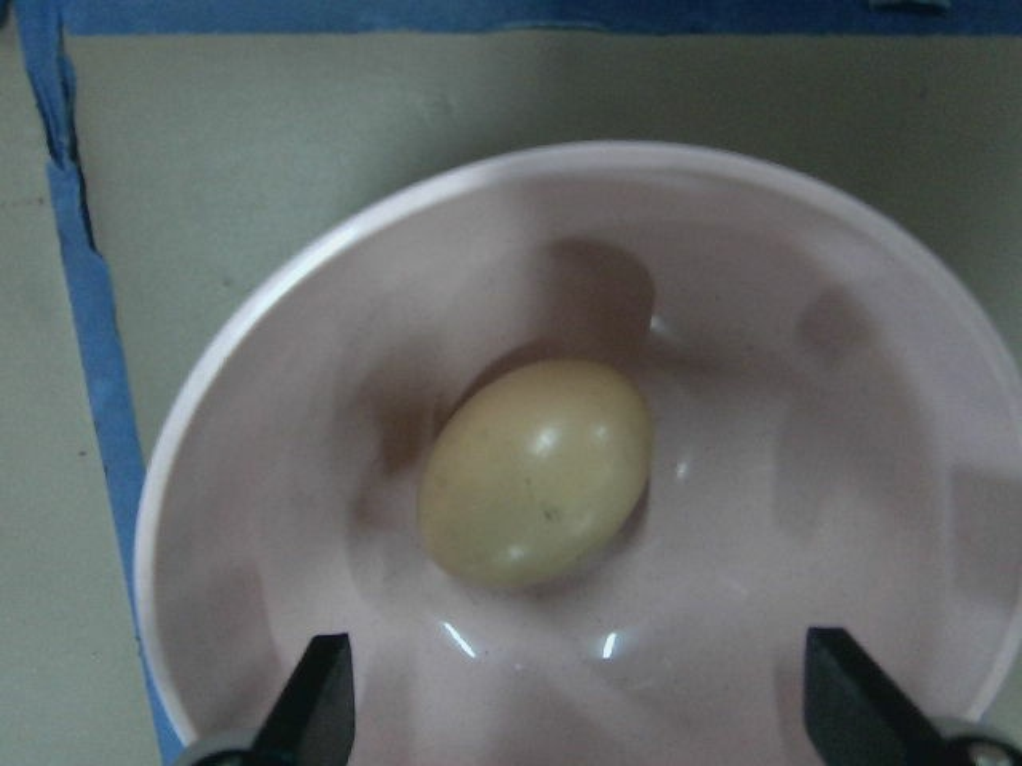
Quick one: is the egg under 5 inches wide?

yep

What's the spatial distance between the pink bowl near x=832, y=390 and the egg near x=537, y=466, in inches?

Estimated: 2.4 inches.

